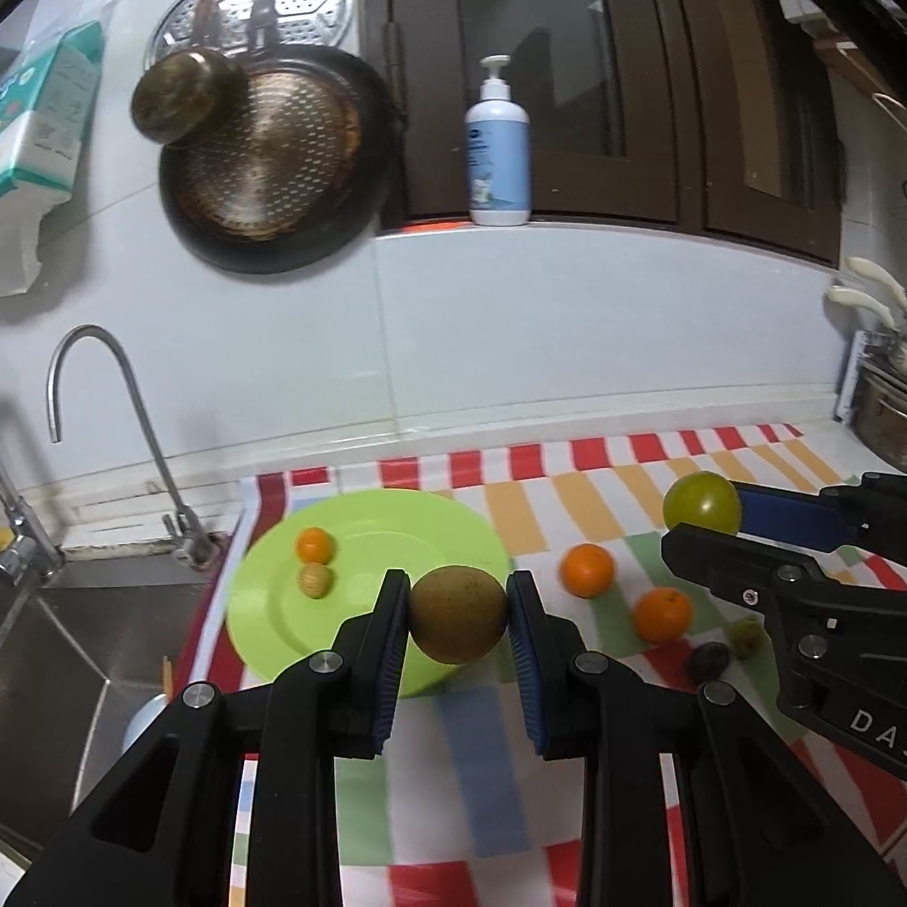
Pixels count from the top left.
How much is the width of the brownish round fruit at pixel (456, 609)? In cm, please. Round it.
Around 3 cm across.
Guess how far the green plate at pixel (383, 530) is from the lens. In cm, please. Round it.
The camera is 37 cm from the green plate at pixel (383, 530).
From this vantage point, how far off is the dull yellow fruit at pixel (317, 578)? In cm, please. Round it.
It's about 30 cm away.
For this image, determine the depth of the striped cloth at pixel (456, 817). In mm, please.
173 mm or so.
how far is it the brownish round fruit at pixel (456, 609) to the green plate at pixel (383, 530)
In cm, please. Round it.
roughly 27 cm
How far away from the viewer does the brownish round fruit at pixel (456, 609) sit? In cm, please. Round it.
Estimated at 11 cm.
